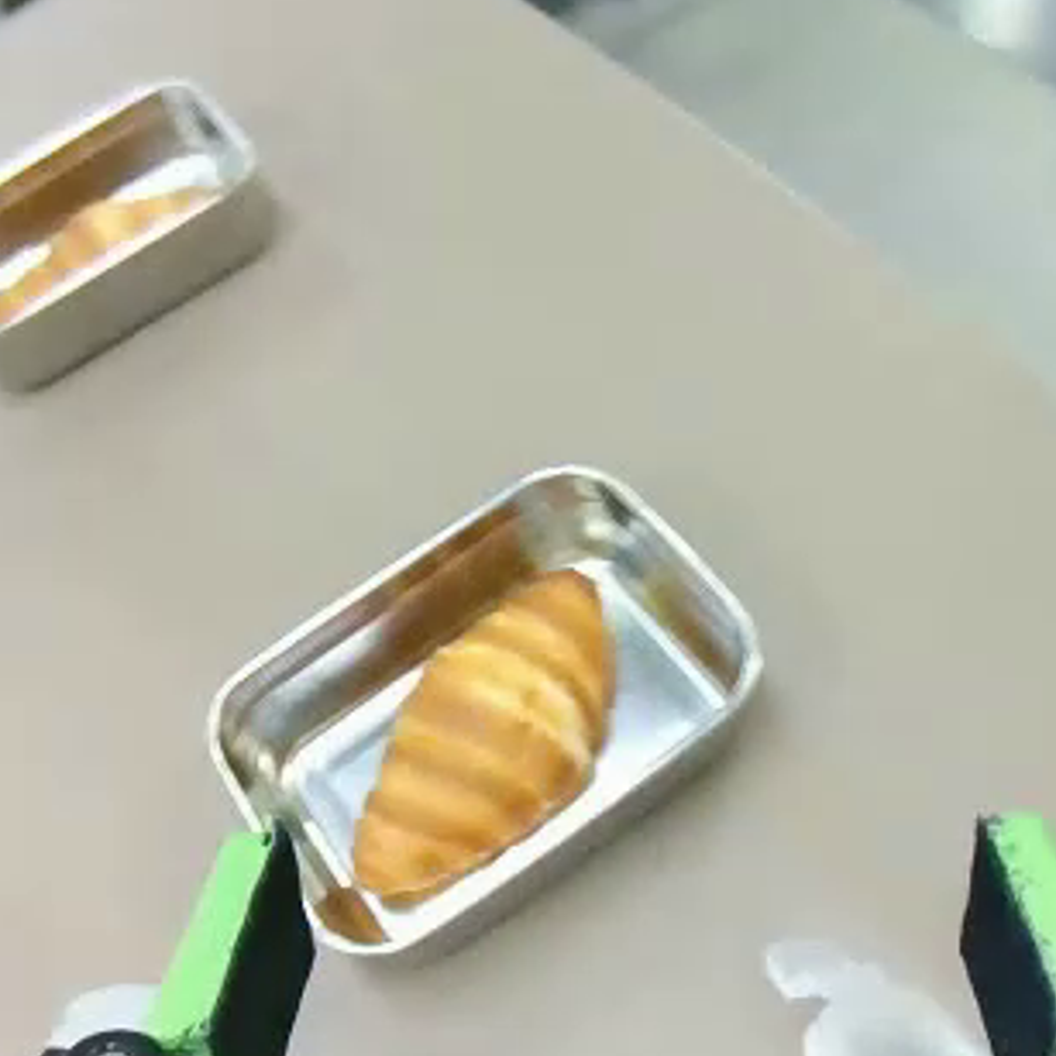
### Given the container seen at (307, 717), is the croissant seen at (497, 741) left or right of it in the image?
right

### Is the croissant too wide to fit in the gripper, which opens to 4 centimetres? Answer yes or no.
yes

